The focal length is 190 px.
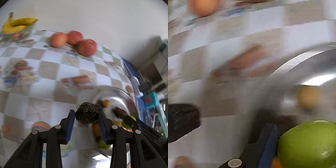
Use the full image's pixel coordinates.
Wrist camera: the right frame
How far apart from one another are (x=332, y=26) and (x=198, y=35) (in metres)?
0.238

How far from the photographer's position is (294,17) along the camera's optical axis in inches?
10.31

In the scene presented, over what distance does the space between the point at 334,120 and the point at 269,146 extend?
0.374ft

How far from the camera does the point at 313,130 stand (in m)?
0.107

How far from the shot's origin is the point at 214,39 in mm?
311

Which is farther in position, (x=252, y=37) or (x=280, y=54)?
(x=252, y=37)

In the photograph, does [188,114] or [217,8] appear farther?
[217,8]

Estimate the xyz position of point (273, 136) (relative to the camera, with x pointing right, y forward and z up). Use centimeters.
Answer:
(1.2, 11.1, -3.2)

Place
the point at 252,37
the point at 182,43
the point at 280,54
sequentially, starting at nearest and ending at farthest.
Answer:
the point at 280,54 → the point at 252,37 → the point at 182,43

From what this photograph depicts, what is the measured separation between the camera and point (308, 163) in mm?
99

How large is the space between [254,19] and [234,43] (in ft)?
0.172

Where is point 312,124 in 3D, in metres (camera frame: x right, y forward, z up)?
(0.038, 0.112, -0.026)

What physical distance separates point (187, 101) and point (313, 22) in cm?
22.1

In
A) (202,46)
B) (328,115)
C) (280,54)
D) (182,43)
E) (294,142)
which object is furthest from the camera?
(182,43)

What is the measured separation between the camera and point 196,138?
0.244 metres

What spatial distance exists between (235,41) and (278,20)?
7.3 cm

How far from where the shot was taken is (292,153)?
105mm

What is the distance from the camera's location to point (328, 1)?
0.831 ft

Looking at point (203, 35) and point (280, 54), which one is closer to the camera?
point (280, 54)

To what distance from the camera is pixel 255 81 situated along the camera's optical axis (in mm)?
243

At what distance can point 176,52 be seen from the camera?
345 millimetres

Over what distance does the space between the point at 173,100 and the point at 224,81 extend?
4.13 inches

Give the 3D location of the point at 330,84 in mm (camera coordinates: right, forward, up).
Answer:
(89, 199, -1)
